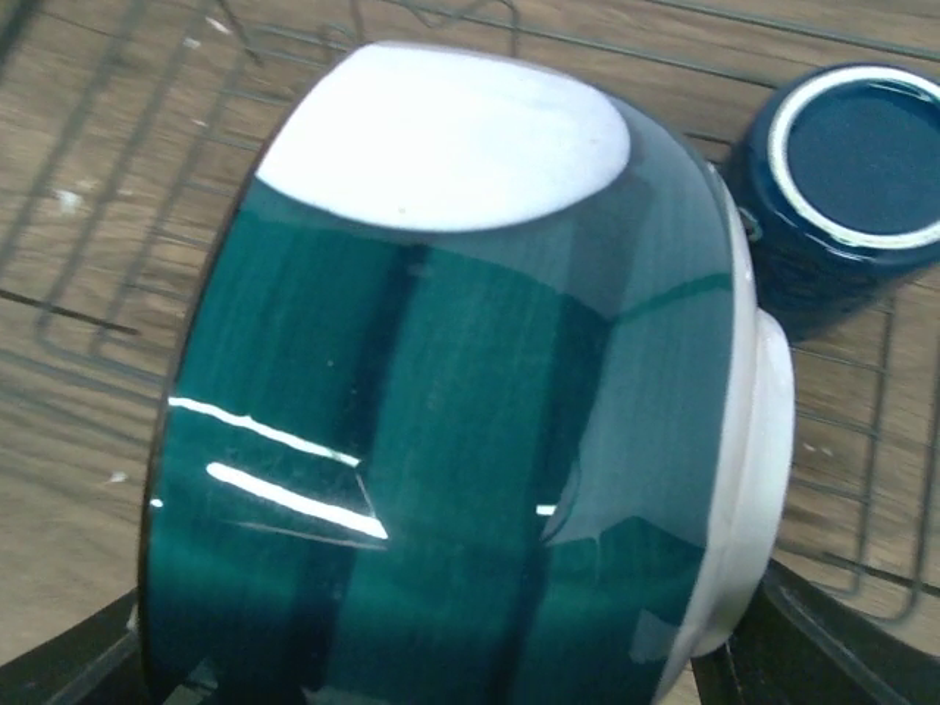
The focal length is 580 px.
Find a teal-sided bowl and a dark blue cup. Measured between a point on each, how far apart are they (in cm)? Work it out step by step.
Teal-sided bowl: at (472, 458), depth: about 5.5 cm
Dark blue cup: at (830, 175), depth: about 19.7 cm
Difference across the image: about 14.5 cm
Depth difference = 19.7 - 5.5 = 14.2 cm
Total distance = sqrt(difference across the image^2 + depth difference^2) = sqrt(14.5^2 + 14.2^2) = 20.3 cm
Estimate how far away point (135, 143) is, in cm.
33.3
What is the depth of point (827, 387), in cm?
28.3
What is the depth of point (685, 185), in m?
0.063
